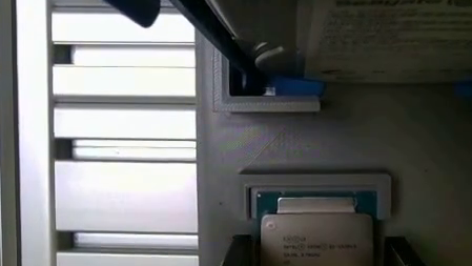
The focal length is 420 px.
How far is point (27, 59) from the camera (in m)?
0.17
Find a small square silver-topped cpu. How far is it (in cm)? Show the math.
Location: (317, 256)
Opposite edges: (261, 262), (372, 262)
Size in the image = 372 - 261 = 111 px
True size ≈ 4.0 cm
Depth = focal length * true size / size in the image = 420 * 4.0 / 111 = 15.1 cm
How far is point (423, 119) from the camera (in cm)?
16.0
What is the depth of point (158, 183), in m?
0.17
